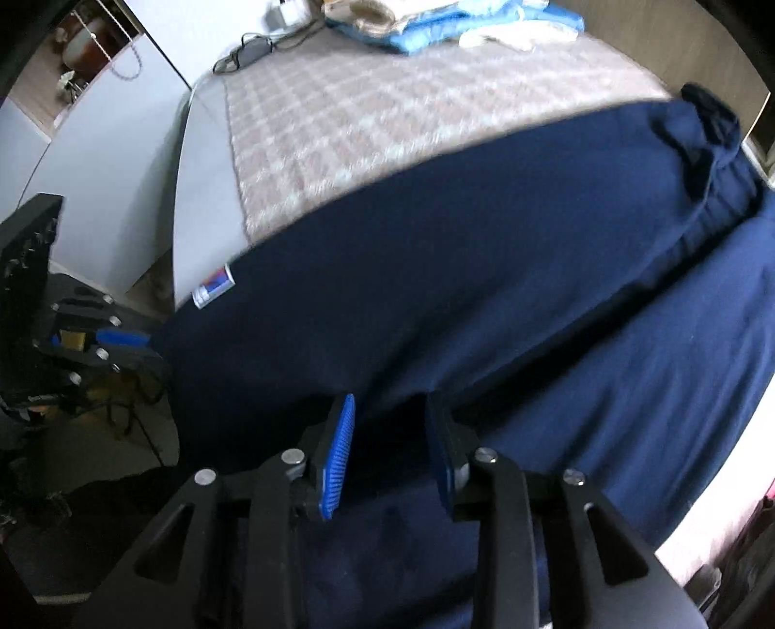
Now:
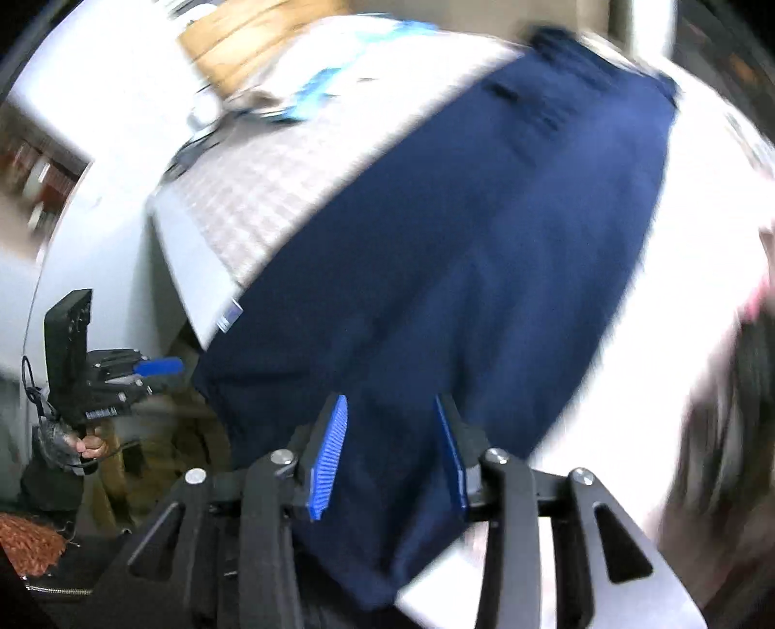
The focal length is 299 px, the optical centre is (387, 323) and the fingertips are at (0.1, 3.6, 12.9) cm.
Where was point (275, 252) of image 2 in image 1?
[310, 206]
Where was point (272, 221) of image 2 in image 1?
[324, 161]
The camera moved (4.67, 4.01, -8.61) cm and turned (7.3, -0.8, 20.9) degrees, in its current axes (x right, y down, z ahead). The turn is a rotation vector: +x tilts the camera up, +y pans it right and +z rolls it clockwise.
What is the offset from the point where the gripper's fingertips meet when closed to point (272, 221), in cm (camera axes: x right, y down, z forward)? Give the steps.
In image 1: (324, 161)
Lens distortion: too large to triangulate
Depth ≈ 29.5 cm
Right of the camera ≈ -12.6 cm
Down from the camera ≈ -11.1 cm
From the fingertips = (right, down, depth) - fingertips = (-12.6, -11.1, 29.5) - (0.1, 3.6, 12.9) = (-12.7, -14.7, 16.6) cm
Between the fingers? no
